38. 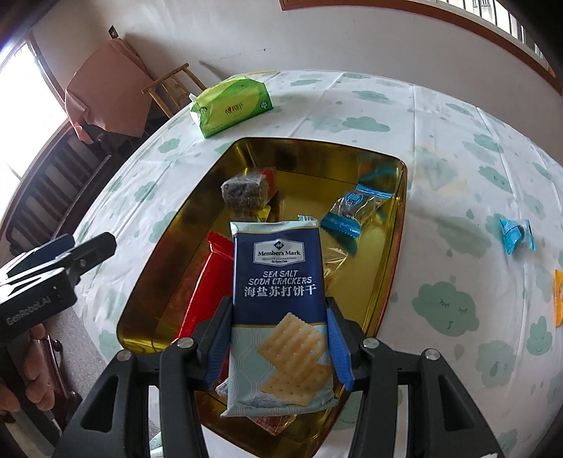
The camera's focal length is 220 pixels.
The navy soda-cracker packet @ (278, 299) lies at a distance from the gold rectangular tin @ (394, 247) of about 0.077 meters.
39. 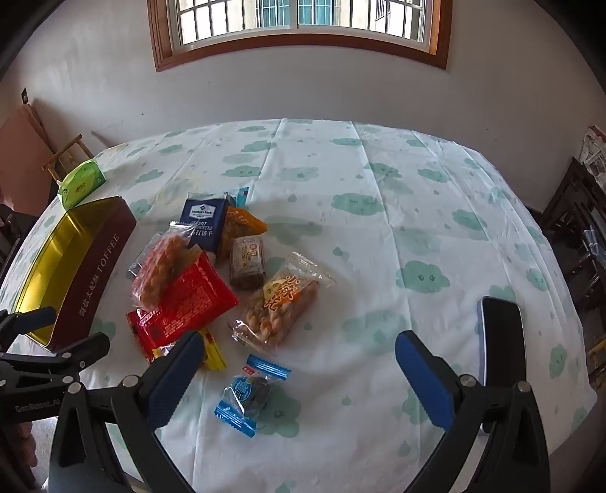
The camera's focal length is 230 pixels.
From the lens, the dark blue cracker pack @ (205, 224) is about 0.222 meters away.
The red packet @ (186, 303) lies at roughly 0.181 meters from the camera.
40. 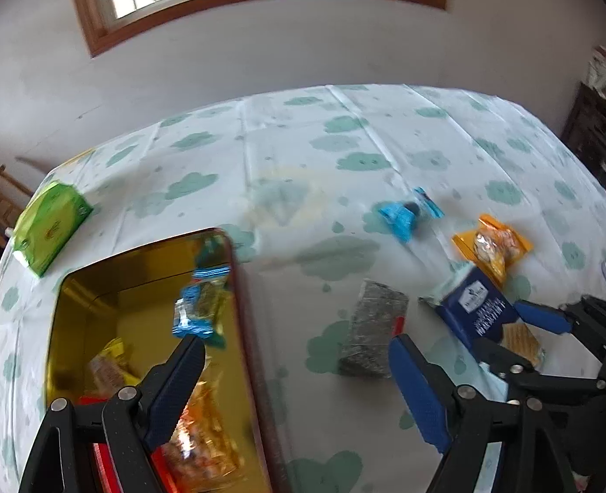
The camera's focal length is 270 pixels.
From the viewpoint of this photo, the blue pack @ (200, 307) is 0.182 meters away.
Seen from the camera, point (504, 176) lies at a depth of 0.290 meters.
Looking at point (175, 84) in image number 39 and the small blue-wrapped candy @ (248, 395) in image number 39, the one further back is point (175, 84) in image number 39.
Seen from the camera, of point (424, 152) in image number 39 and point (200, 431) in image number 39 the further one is point (424, 152) in image number 39.
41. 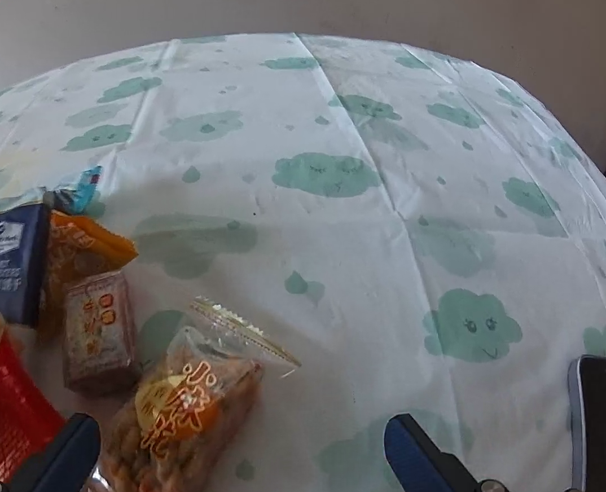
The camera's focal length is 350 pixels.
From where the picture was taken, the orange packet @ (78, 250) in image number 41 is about 0.142 meters away.
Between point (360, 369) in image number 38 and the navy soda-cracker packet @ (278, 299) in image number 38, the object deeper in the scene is the navy soda-cracker packet @ (278, 299) in image number 38.
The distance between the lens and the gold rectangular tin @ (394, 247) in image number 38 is 0.119 meters.
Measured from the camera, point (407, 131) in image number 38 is 0.235 meters away.
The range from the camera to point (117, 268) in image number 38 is 0.236 meters.
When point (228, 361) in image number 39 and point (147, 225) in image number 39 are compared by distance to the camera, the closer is point (228, 361) in image number 39.
